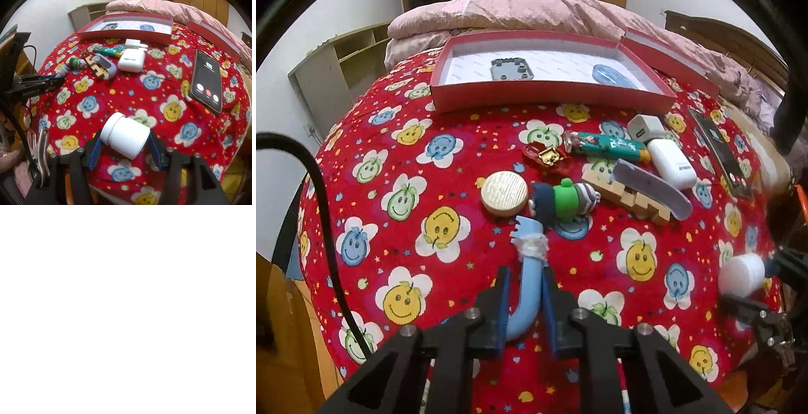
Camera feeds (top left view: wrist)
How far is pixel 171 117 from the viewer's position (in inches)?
4.93

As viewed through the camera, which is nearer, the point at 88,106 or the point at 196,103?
the point at 196,103

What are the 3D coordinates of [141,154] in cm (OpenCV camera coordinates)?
(1.9, 6.1, 11.2)

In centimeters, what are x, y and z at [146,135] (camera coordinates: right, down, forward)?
(2.0, 2.9, 9.1)

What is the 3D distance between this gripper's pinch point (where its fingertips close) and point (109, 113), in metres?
0.04

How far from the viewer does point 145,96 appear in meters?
0.14

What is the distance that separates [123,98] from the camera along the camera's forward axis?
0.15m

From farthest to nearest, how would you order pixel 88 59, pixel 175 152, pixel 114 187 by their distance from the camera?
pixel 88 59
pixel 114 187
pixel 175 152

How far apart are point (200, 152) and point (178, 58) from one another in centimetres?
17.8

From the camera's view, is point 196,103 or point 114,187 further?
point 196,103

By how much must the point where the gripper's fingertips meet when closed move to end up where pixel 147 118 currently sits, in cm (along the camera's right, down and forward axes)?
(2.8, -2.0, 0.3)

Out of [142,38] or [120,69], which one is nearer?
[120,69]

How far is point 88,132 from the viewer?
132 millimetres

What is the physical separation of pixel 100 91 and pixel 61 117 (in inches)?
3.37

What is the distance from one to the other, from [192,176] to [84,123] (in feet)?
0.49

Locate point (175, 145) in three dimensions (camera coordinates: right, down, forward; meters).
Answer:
(0.066, 0.052, 0.109)

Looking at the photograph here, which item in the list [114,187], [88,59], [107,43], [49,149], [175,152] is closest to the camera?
[175,152]

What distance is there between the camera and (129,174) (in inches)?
3.94

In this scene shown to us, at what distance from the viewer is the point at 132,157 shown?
90mm

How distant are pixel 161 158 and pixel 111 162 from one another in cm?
7.1

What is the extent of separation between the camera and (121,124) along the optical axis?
0.316 ft

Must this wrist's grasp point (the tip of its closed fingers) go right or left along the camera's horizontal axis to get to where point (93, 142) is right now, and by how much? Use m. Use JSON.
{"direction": "left", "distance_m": 0.034}

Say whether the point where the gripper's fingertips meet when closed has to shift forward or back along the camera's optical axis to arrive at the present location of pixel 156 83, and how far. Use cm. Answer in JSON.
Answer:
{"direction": "forward", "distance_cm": 2.0}

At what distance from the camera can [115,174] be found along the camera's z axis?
0.10 meters

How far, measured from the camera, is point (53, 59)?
0.770 feet

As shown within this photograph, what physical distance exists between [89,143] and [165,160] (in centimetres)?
7.2

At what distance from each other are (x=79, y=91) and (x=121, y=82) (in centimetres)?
7.8
